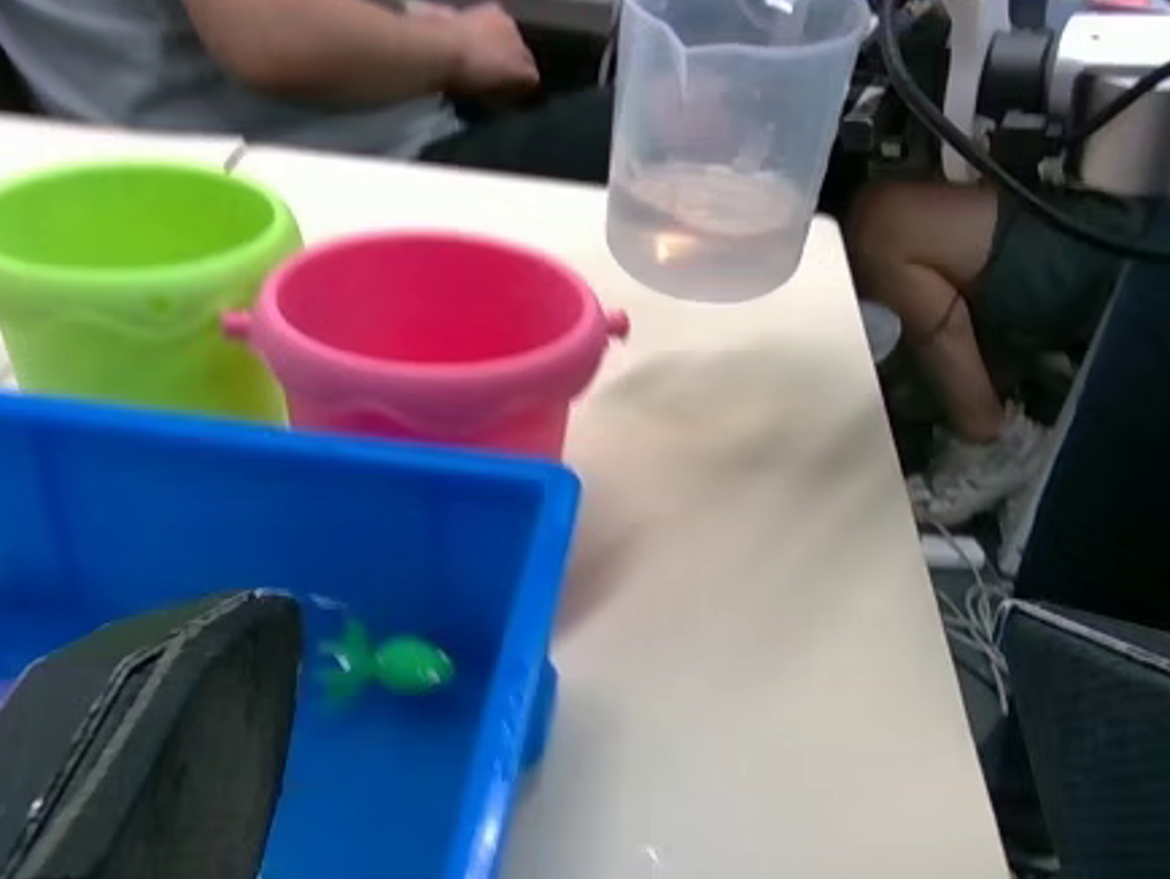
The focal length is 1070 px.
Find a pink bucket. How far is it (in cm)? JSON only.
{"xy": [351, 322], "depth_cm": 37.7}
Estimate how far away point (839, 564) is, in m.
0.41
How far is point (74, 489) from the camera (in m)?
0.30
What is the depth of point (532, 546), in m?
0.26
